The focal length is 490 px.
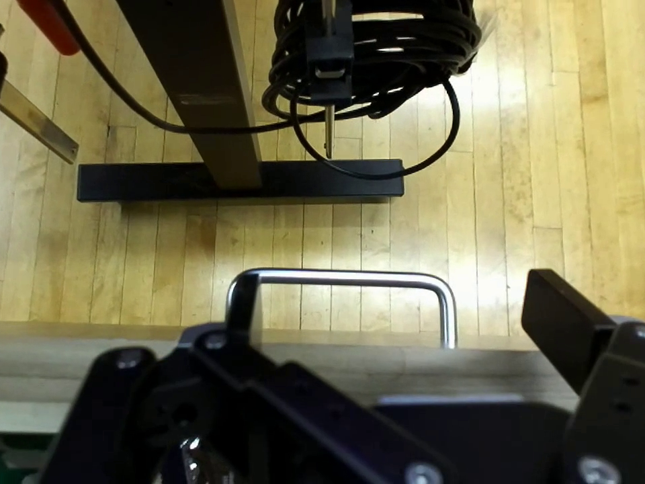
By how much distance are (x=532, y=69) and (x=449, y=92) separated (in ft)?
2.775

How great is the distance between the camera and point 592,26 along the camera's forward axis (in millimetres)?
1100

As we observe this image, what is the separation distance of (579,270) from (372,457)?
3.475ft

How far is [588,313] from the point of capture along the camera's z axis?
131mm

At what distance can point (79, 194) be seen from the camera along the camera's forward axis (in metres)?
0.885

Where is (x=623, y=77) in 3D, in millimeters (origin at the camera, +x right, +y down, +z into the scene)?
(644, -354, 1081)

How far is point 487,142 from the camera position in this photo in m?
1.035

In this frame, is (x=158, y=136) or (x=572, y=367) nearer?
(x=572, y=367)

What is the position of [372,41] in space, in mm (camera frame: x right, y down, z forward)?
(29, -119, 290)

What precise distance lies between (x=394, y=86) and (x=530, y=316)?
26.1 cm

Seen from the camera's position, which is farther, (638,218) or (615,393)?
(638,218)

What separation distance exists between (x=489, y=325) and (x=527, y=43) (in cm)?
61.5

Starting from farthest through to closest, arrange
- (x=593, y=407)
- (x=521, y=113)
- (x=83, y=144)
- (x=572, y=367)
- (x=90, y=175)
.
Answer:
(x=521, y=113) → (x=83, y=144) → (x=90, y=175) → (x=572, y=367) → (x=593, y=407)

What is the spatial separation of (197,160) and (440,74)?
72.7cm

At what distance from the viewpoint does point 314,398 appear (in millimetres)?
87

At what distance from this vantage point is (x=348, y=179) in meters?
0.922

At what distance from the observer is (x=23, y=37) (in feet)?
3.333

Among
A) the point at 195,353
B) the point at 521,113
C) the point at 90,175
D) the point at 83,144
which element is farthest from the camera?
the point at 521,113

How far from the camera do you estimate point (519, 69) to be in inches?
42.07

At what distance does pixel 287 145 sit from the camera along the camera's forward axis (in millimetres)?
1005

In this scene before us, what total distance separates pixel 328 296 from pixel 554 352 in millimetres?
825

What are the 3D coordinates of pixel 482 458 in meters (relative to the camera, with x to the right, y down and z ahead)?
(0.026, 0.035, 0.082)

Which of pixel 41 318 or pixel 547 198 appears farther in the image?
pixel 547 198
